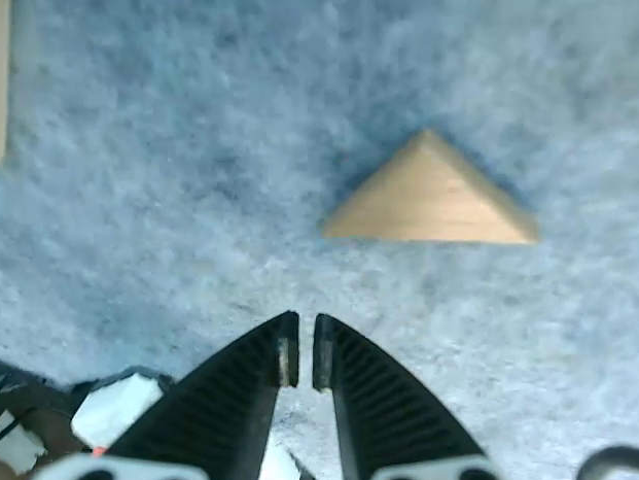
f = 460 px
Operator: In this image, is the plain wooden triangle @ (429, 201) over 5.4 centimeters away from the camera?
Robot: Yes
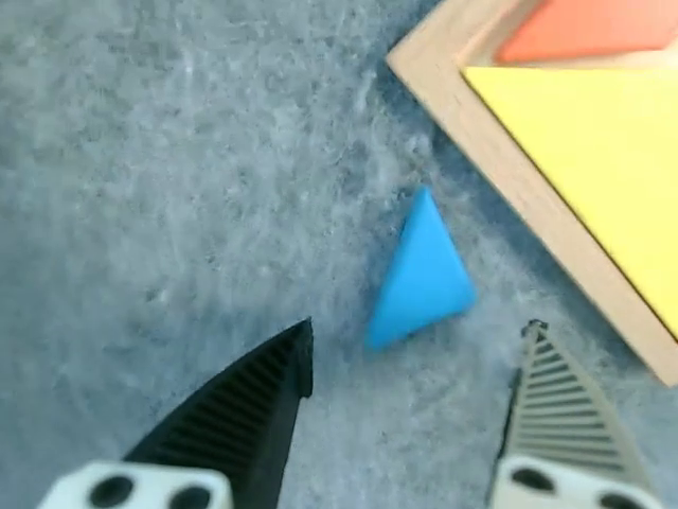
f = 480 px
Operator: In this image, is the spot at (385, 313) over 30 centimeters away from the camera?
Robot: No
